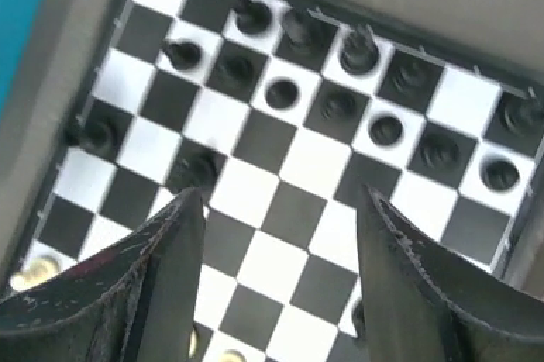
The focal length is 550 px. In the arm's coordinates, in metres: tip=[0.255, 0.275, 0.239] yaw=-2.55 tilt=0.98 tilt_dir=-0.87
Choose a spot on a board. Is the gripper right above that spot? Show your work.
Board: at (310, 162)
Spot straight below the gripper: (336, 188)
Error right in the image ≈ -0.015 m
Error up in the image ≈ 0.016 m
Image right, in the arm's axes = (cos(yaw), sin(yaw)) = (cos(-2.55), sin(-2.55)) = (-0.830, -0.558)
Image up, in the arm's axes = (-sin(yaw), cos(yaw)) = (0.558, -0.830)
Move = error right * image right + error up * image up = -0.015 * (-0.830, -0.558) + 0.016 * (0.558, -0.830) = (0.021, -0.005) m
Target = tip + move = (0.255, 0.275) + (0.021, -0.005) = (0.276, 0.270) m
Length of the move = sqrt(0.021^2 + (-0.005)^2) = 0.022 m
Lined up (within 0.02 m)? 0.022 >= 0.02, so no
